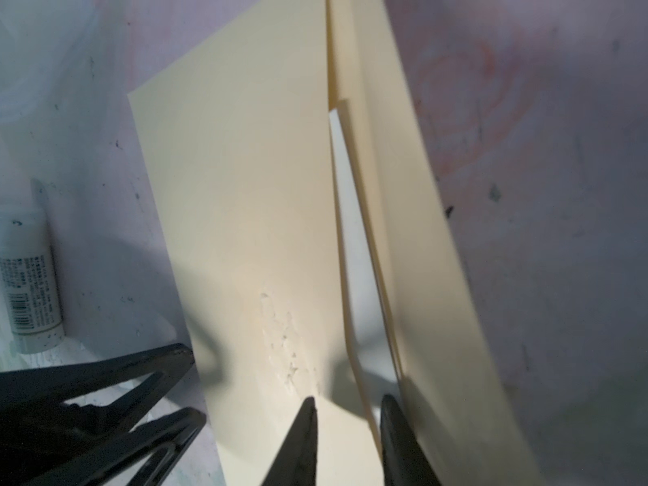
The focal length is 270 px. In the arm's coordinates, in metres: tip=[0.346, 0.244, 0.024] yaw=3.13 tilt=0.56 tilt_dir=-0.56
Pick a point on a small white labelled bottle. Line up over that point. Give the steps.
Small white labelled bottle: at (26, 278)
Where the gripper would land: (354, 394)
Offset right in the picture ≈ -0.233 m
Offset up in the picture ≈ 0.019 m
Picture right, in the arm's axes = (cos(yaw), sin(yaw)) = (cos(3.13), sin(3.13)) = (-1.000, 0.012)
Picture up, in the arm's axes = (-sin(yaw), cos(yaw)) = (-0.012, -1.000)
Move = offset right · picture right + offset up · picture up = -0.233 · (-1.000, 0.012) + 0.019 · (-0.012, -1.000) = (0.233, -0.022) m
New position = tip + move = (0.346, 0.244) + (0.233, -0.022) = (0.579, 0.222) m
Length of the move = √(0.233² + (-0.022)²) = 0.234 m
Already lined up (within 0.02 m)? 0.234 ≥ 0.02, so no
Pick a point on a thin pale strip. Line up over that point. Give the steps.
Thin pale strip: at (350, 252)
Where the gripper would land: (354, 394)
Offset right in the picture ≈ -0.001 m
Offset up in the picture ≈ 0.050 m
Picture right, in the arm's axes = (cos(yaw), sin(yaw)) = (cos(3.13), sin(3.13)) = (-1.000, 0.012)
Picture up, in the arm's axes = (-sin(yaw), cos(yaw)) = (-0.012, -1.000)
Move = offset right · picture right + offset up · picture up = -0.001 · (-1.000, 0.012) + 0.050 · (-0.012, -1.000) = (0.000, -0.050) m
New position = tip + move = (0.346, 0.244) + (0.000, -0.050) = (0.346, 0.194) m
Length of the move = √(0.000² + (-0.050)²) = 0.050 m
Already lined up (within 0.02 m)? 0.050 ≥ 0.02, so no
